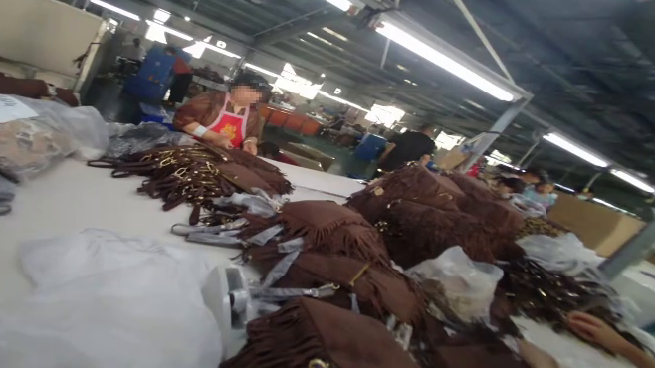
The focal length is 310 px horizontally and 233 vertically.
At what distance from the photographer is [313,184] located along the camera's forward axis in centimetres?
185.4

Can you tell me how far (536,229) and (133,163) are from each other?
87.80 inches

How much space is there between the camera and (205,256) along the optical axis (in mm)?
747

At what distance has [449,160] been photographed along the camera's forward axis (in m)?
2.408

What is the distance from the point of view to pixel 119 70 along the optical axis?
6.799m

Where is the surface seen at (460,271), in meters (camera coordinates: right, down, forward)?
(0.390, 0.338, 1.070)

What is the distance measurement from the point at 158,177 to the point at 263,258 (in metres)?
0.593

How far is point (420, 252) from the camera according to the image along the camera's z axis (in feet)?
4.238

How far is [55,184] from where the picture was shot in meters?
0.782

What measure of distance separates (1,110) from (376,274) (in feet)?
3.775

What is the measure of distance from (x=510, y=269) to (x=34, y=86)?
2194mm

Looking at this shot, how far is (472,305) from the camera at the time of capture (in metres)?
1.076

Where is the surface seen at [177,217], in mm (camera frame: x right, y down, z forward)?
(-441, 128, 894)

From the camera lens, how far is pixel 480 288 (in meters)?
1.056

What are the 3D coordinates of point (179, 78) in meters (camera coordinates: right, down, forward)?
(-3.323, -3.116, 6.251)

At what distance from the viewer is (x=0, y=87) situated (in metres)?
0.945
